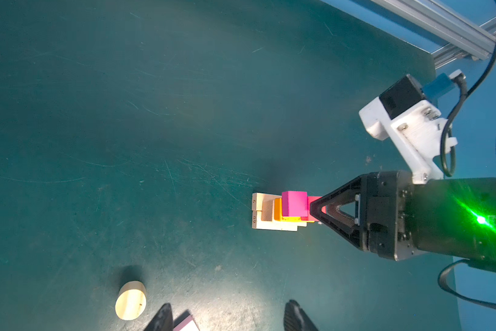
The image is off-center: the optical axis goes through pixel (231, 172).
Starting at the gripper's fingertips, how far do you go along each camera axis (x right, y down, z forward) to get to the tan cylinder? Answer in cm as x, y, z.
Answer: (-10.1, 5.6, 12.3)
